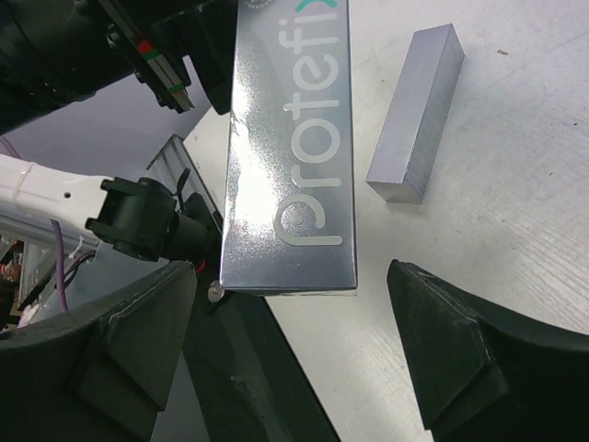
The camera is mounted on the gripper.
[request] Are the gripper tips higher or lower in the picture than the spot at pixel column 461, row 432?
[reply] higher
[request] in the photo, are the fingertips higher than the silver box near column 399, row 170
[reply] no
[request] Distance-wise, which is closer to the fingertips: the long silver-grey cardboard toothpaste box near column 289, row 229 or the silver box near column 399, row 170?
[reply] long silver-grey cardboard toothpaste box
